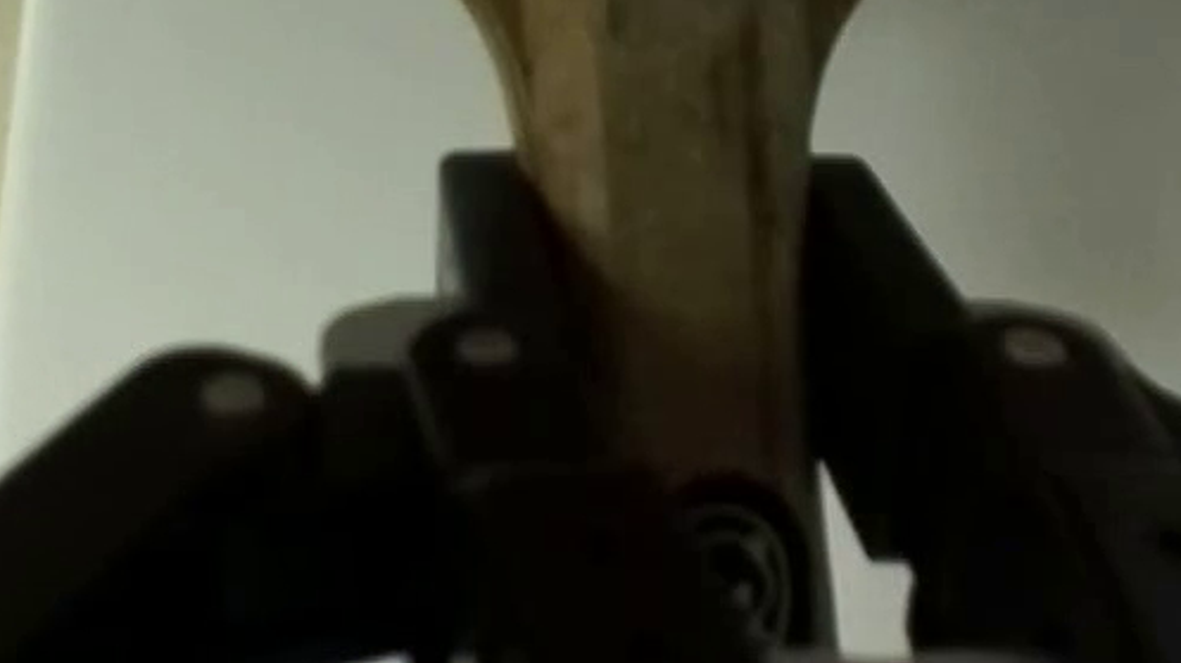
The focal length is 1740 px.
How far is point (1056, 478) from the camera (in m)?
0.10
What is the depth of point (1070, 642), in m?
0.10
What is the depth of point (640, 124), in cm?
14.1
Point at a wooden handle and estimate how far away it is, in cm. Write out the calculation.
Position in the image: (673, 55)
Opposite edges: (552, 211), (801, 211)
Size in pixels = 801 − 552 = 249 px
Physical size ≈ 2.0 cm
Distance = focal length × physical size / size in pixels = 1740 × 2.0 / 249 = 14.0 cm
